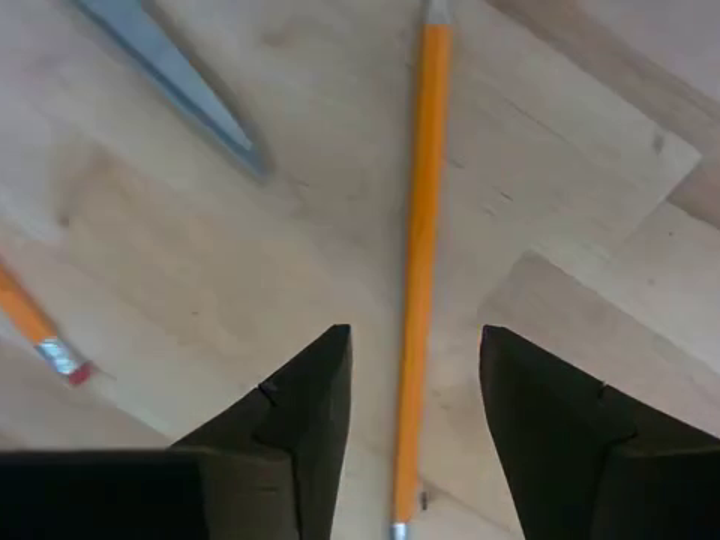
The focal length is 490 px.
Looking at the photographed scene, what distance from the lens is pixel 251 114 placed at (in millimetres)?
134

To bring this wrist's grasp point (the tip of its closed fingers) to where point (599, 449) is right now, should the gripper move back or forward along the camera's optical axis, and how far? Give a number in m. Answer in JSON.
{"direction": "back", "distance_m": 0.048}

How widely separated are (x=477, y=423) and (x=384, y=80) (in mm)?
109

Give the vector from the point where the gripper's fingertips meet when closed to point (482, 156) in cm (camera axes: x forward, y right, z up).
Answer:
(1.8, 1.7, 4.8)

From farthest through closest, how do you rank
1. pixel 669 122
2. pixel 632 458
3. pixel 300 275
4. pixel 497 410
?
pixel 300 275
pixel 669 122
pixel 497 410
pixel 632 458

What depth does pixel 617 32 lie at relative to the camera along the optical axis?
11.1 cm

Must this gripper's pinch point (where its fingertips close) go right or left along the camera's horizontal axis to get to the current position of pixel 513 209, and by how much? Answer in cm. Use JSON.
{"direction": "right", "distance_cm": 2.7}

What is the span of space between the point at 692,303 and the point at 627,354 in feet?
0.073

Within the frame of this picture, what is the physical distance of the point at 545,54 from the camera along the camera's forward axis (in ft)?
0.378

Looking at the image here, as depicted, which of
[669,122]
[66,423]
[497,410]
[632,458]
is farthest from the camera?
[66,423]

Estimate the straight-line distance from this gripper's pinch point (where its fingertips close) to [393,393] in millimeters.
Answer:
55

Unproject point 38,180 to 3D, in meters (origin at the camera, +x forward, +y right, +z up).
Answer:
(0.156, -0.101, 0.028)

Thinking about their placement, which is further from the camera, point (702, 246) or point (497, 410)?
point (702, 246)

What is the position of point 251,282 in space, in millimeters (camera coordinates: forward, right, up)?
(154, -34, -4)

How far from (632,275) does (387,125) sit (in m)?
0.078

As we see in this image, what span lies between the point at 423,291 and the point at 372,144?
4.4 centimetres

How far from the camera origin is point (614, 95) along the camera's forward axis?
115 mm

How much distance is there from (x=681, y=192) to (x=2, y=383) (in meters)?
0.240

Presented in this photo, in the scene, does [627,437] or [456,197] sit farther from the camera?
[456,197]

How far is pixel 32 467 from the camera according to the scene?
34 millimetres

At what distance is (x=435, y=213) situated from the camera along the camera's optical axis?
134mm

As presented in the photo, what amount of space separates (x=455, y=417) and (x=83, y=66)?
0.502 ft

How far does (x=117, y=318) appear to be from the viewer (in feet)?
0.556

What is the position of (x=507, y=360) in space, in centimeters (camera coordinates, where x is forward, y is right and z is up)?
(8.8, 2.7, -1.6)

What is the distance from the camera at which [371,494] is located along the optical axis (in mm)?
177

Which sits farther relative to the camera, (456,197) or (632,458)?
(456,197)

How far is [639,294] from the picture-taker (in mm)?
132
